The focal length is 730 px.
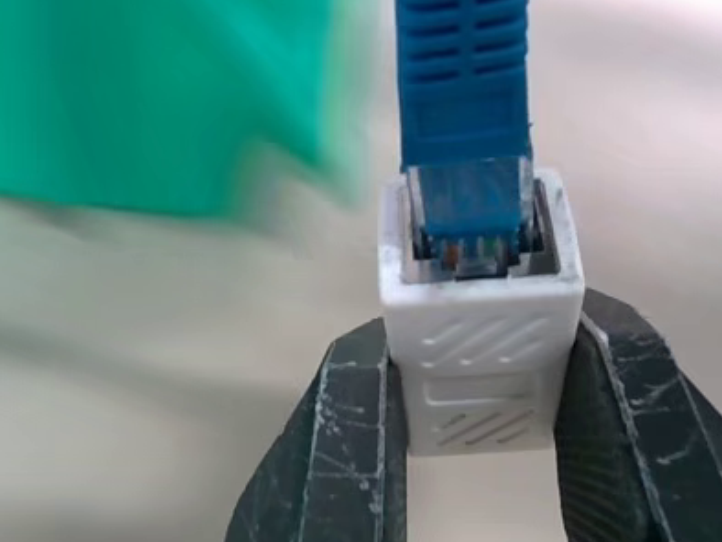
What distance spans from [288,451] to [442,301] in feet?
0.07

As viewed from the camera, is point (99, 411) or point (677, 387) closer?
point (677, 387)

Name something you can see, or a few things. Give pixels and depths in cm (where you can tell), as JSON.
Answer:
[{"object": "white coupler", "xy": [481, 354], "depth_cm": 7.9}, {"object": "blue cable", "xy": [459, 54]}]

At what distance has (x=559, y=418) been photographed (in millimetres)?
84

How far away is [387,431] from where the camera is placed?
2.69 inches

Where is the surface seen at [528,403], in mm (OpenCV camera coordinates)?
(20, 16, 84)

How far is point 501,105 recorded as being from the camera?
7.2cm

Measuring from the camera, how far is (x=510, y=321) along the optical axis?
0.08m

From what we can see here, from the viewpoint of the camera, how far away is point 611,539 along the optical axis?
0.207 ft

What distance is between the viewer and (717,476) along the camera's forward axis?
5.9 centimetres

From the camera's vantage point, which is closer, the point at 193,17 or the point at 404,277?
the point at 404,277

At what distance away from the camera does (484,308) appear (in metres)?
0.07

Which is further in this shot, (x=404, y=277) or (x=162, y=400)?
(x=162, y=400)

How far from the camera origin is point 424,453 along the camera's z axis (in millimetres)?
91

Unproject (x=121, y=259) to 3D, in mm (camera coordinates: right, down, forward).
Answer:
(-55, -3, 172)

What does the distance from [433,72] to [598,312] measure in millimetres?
33

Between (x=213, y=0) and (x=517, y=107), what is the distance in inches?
3.13

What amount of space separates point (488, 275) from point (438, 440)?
2.4cm
